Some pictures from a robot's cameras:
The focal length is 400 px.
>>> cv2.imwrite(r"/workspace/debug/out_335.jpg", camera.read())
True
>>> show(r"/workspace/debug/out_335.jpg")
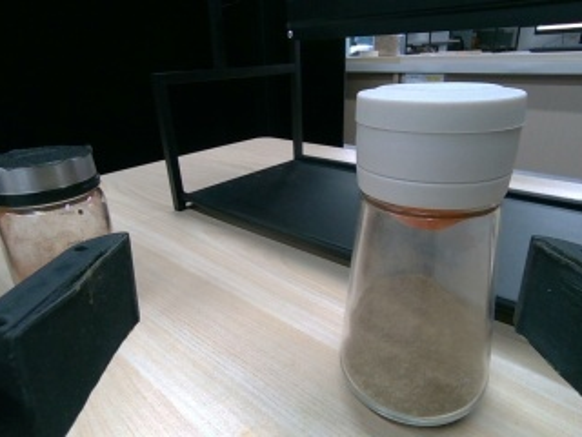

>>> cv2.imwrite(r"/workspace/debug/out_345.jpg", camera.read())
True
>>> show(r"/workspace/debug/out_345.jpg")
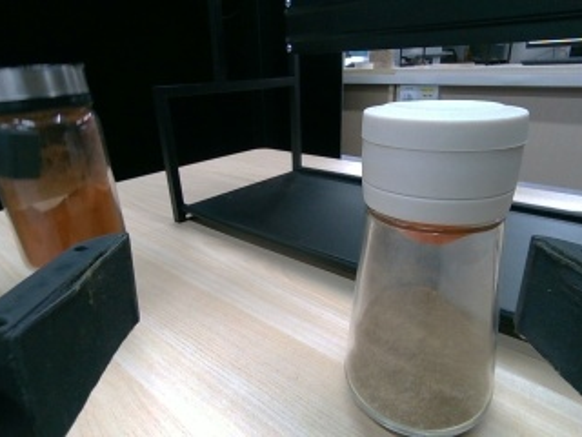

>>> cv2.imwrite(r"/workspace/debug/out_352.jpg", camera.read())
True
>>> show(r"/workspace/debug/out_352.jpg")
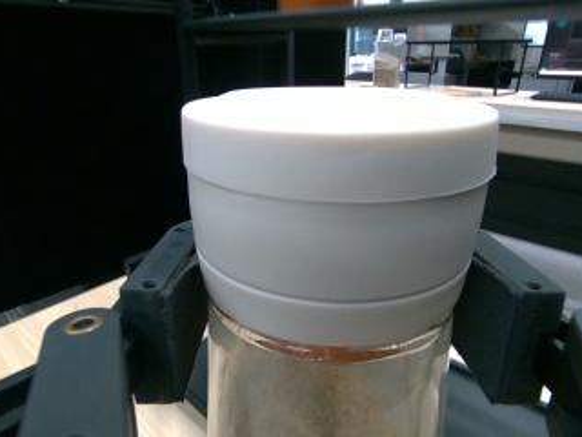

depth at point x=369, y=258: 6.1 centimetres
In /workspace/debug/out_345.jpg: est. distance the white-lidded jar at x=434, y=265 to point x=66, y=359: 12.7 centimetres
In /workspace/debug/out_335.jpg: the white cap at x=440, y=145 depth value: 13.1 centimetres
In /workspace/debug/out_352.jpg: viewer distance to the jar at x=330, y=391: 7.0 centimetres
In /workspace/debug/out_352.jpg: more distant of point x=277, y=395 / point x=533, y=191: Point x=533, y=191
